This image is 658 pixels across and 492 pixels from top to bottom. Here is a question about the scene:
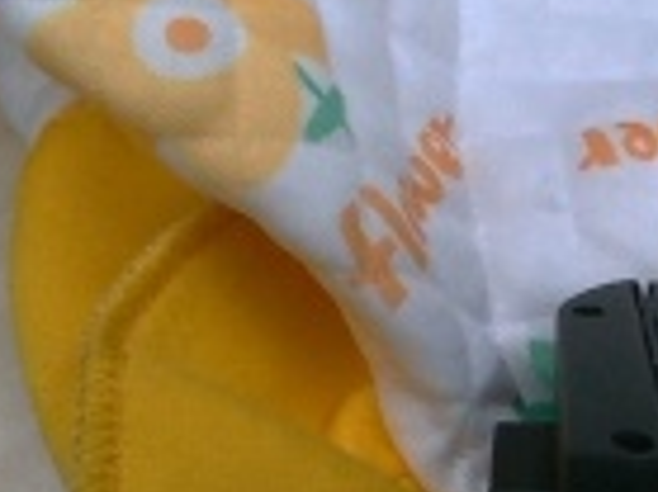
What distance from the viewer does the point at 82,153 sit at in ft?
0.358

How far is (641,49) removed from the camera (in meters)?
0.121

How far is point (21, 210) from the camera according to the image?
11.2 centimetres

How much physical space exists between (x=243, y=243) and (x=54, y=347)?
21 mm

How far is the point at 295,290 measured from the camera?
105 mm

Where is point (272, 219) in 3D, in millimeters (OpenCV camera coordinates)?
(-5, -2, 96)

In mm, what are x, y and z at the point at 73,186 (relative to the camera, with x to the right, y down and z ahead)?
(-24, -5, 108)

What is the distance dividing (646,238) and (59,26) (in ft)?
0.192

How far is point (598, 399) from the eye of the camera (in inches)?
3.20

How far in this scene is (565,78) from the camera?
0.120m

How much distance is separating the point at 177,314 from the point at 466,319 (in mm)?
27

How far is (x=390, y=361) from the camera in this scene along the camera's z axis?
97 millimetres

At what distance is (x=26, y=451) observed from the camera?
0.125 m

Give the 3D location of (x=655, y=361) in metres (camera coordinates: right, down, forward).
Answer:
(0.029, 0.010, 0.087)

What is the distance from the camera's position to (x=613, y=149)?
0.111m
